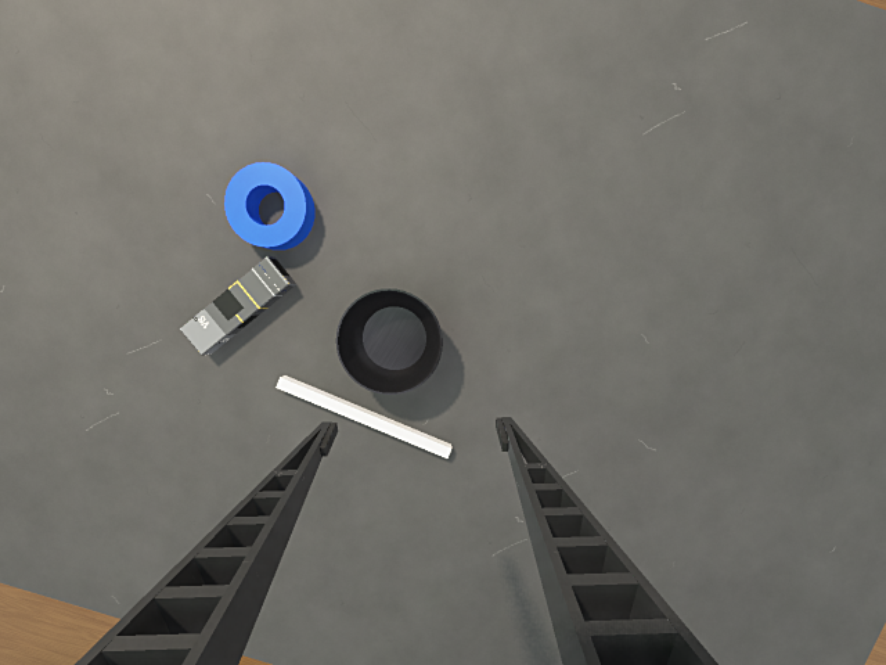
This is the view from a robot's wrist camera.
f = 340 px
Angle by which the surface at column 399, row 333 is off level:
0 degrees
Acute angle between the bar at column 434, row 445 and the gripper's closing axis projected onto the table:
24 degrees
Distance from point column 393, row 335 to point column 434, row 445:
10.4 cm
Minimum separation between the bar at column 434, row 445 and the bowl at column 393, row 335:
3.4 cm
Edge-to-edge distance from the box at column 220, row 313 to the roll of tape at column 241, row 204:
0.6 cm
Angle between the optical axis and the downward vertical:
6 degrees
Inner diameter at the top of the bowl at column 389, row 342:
8.2 cm
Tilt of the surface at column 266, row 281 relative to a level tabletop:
0 degrees
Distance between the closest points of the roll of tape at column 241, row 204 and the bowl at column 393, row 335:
7.5 cm
